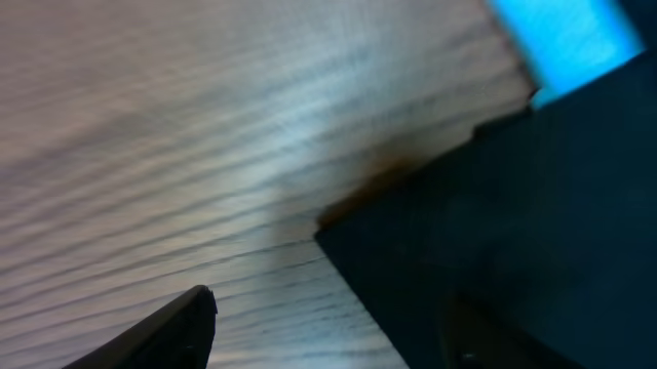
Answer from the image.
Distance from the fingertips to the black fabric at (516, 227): 4 inches.
